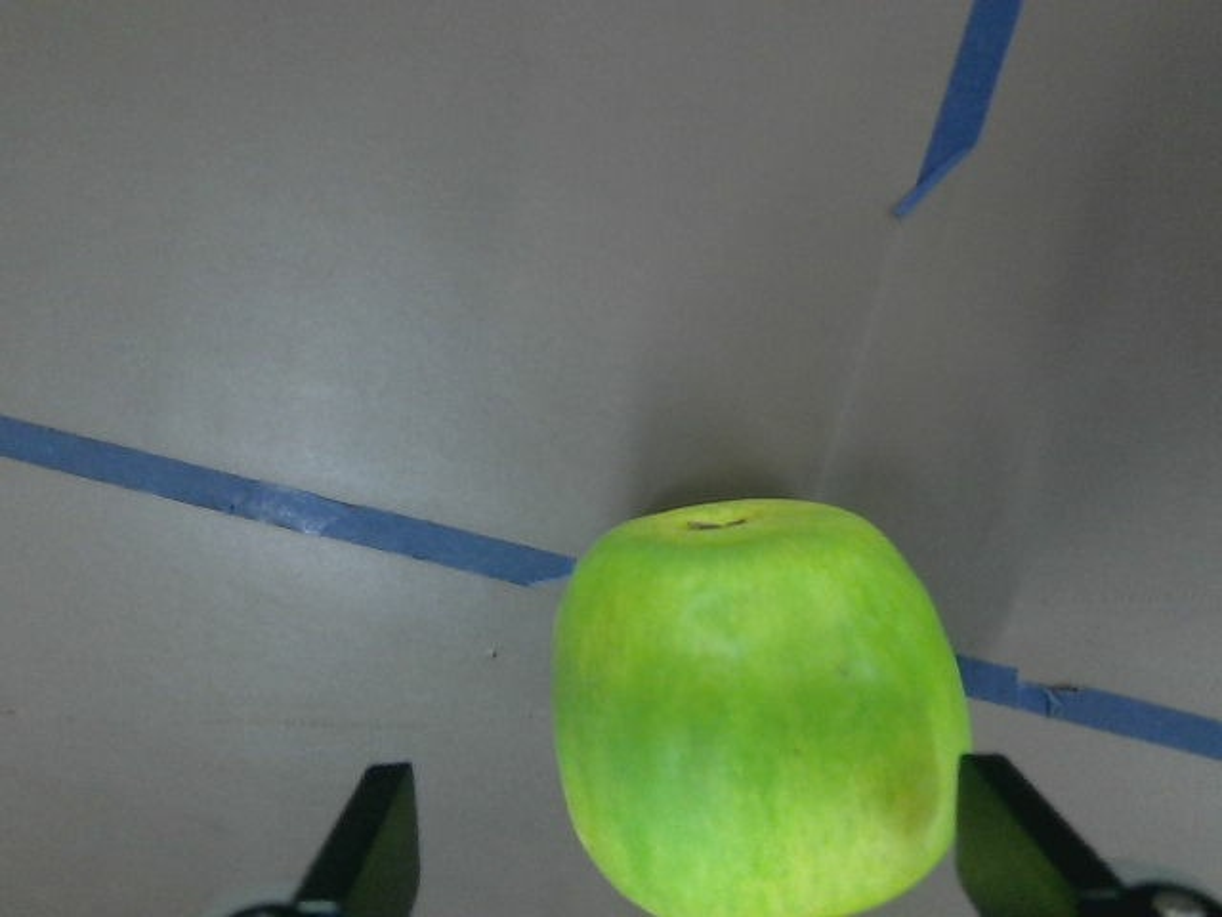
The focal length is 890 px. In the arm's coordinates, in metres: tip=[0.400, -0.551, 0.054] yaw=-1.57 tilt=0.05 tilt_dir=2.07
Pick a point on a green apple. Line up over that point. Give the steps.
Green apple: at (760, 707)
Going straight down, the gripper lands at: (680, 778)
Gap right in the picture: about 0.013 m
Gap up in the picture: about 0.019 m
Picture right, in the arm's axes = (cos(yaw), sin(yaw)) = (cos(-1.57), sin(-1.57)) = (0.001, -1.000)
Picture up, in the arm's axes = (-sin(yaw), cos(yaw)) = (1.000, 0.001)
Move = gap right * picture right + gap up * picture up = 0.013 * (0.001, -1.000) + 0.019 * (1.000, 0.001) = (0.019, -0.013) m
New position = tip + move = (0.400, -0.551) + (0.019, -0.013) = (0.419, -0.564) m
Distance to move = sqrt(0.019^2 + (-0.013)^2) = 0.023 m
Lined up before moving (within 0.02 m)? 0.023 >= 0.02, so no
